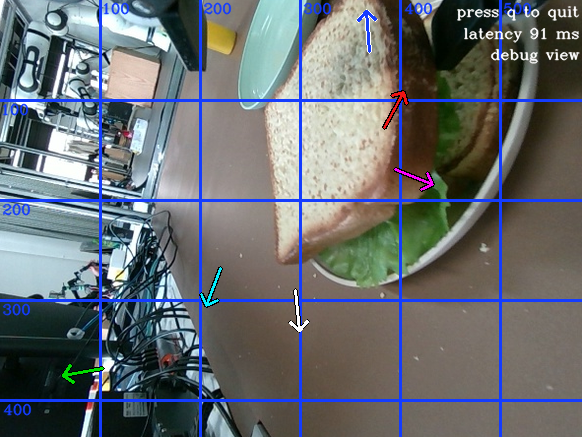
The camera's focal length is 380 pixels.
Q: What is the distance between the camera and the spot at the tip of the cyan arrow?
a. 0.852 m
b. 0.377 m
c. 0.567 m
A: c. 0.567 m
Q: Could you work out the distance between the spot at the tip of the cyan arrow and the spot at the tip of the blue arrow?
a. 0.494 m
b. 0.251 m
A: a. 0.494 m
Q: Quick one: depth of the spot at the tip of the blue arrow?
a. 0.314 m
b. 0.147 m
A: b. 0.147 m
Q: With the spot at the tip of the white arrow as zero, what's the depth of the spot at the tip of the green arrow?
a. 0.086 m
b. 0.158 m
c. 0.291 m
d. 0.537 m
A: d. 0.537 m
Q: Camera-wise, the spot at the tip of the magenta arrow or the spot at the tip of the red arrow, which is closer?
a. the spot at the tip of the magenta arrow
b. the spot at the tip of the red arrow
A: b. the spot at the tip of the red arrow
